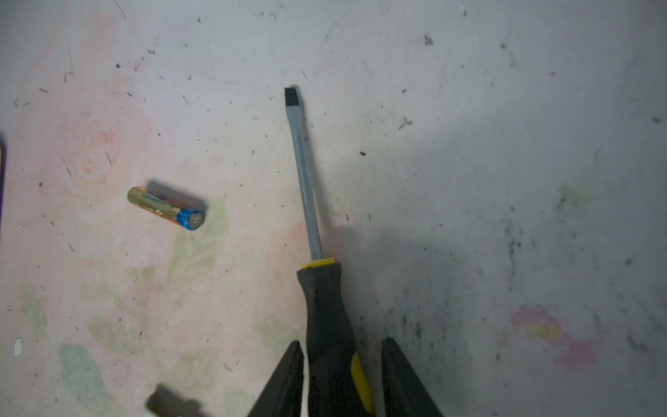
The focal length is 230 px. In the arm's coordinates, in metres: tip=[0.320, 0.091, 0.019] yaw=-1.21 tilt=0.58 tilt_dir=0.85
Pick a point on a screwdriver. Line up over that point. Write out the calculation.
Screwdriver: at (339, 391)
Going straight down, the gripper lands at: (336, 353)
Error right in the picture ≈ 0.005 m
Error up in the picture ≈ -0.005 m
Picture right, in the arm's axes = (cos(yaw), sin(yaw)) = (cos(-1.21), sin(-1.21)) = (0.353, -0.936)
Picture up, in the arm's axes = (-sin(yaw), cos(yaw)) = (0.936, 0.353)
Move = error right * picture right + error up * picture up = 0.005 * (0.353, -0.936) + (-0.005) * (0.936, 0.353) = (-0.003, -0.006) m
New position = tip + move = (0.320, 0.091) + (-0.003, -0.006) = (0.317, 0.085) m
Distance to move = sqrt((-0.003)^2 + (-0.006)^2) = 0.007 m
Lined up before the move (within 0.02 m)? 0.007 < 0.02, so yes
